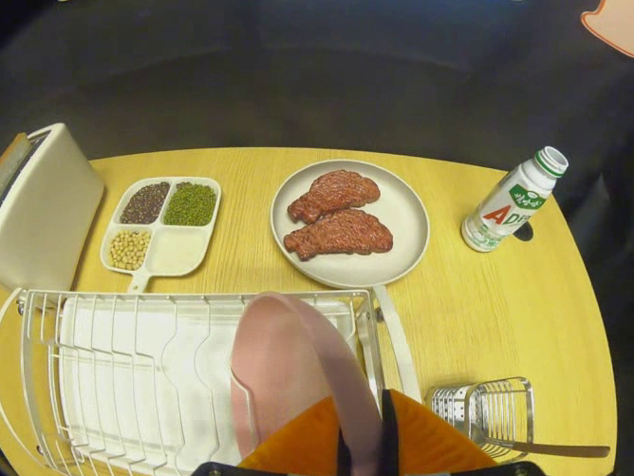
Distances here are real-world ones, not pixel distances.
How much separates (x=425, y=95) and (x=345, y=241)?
0.276 m

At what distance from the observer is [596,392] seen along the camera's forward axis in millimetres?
251

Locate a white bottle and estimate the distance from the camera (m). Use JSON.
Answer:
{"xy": [512, 201], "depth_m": 0.289}

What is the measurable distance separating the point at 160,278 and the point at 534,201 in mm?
425

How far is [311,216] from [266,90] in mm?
222

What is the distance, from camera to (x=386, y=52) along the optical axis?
1.091ft

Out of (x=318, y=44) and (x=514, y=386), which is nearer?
(x=514, y=386)

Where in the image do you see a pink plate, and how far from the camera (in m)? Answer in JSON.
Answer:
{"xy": [285, 365], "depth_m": 0.198}

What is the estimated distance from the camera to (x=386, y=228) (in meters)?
0.368

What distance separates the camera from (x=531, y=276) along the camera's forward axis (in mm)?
363

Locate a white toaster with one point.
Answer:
(33, 208)

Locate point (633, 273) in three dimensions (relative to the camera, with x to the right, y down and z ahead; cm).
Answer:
(73.0, 6.5, 43.7)

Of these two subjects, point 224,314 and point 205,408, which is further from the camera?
point 224,314

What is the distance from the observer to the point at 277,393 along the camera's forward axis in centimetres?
19.6

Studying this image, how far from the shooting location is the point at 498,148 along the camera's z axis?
0.468m

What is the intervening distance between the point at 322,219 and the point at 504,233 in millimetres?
224

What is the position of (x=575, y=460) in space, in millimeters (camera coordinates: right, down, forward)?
(331, 334, 190)

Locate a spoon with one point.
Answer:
(560, 450)

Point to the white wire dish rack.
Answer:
(114,374)

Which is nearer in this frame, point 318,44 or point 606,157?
point 318,44

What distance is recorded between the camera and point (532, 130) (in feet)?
1.374

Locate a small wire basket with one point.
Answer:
(489, 408)

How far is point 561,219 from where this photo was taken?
441 mm
